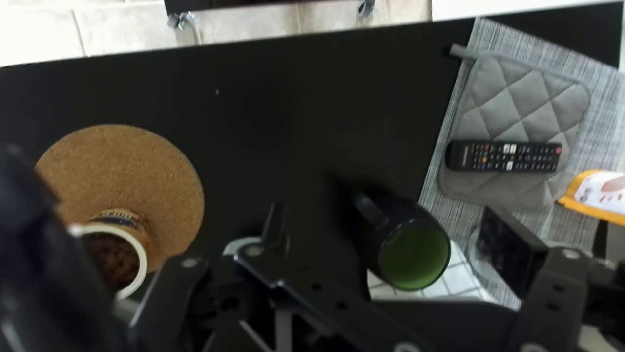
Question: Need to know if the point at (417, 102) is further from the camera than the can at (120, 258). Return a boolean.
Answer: True

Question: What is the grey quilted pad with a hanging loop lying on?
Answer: A grey woven placemat

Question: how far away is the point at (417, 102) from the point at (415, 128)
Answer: 1.3 inches

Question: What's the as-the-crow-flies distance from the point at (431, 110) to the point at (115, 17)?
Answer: 37.6 inches

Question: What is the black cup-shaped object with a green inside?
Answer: A mug

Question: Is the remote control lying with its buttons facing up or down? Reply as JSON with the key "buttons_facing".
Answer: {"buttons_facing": "up"}

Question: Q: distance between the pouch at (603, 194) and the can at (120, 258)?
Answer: 24.7 inches

